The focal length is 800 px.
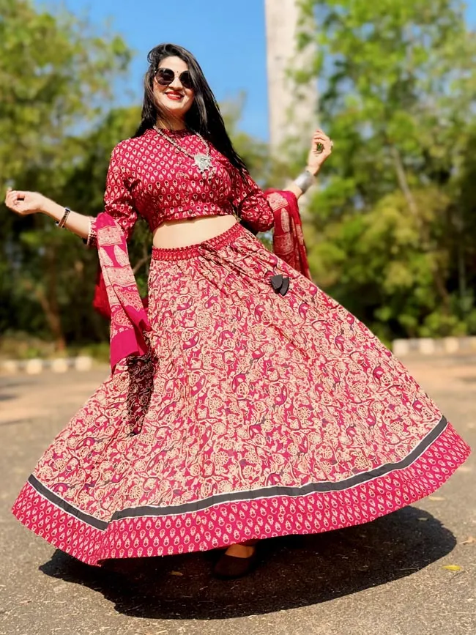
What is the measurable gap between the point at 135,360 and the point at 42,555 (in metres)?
1.03

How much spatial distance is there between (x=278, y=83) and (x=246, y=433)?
23989mm

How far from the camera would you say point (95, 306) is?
3320 mm

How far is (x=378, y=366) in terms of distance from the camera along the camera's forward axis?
126 inches

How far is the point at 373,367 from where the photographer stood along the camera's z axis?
320 cm

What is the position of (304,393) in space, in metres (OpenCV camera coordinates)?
(0.25, 0.28, 2.97)

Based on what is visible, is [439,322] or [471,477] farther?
[439,322]

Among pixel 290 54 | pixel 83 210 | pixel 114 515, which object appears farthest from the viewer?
pixel 290 54

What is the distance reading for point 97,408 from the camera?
3359 millimetres

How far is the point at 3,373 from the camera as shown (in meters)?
16.9

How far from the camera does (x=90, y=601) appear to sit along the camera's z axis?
2.99 m

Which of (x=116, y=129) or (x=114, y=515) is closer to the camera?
(x=114, y=515)

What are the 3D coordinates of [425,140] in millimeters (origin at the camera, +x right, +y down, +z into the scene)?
(4206, -3969, 18000)

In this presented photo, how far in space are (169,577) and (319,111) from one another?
17.3m

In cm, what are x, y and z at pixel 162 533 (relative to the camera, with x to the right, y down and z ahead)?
(-25, 71, 265)

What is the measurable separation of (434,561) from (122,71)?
17305 millimetres

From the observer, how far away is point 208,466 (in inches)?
108

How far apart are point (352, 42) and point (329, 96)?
4.73 ft

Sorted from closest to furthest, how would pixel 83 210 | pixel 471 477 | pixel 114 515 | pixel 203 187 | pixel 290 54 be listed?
pixel 114 515 < pixel 203 187 < pixel 471 477 < pixel 83 210 < pixel 290 54

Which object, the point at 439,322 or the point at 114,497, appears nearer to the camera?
the point at 114,497

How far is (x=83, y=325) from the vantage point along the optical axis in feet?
68.8

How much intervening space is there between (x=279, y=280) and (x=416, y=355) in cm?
1263

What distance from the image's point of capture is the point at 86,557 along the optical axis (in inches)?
114
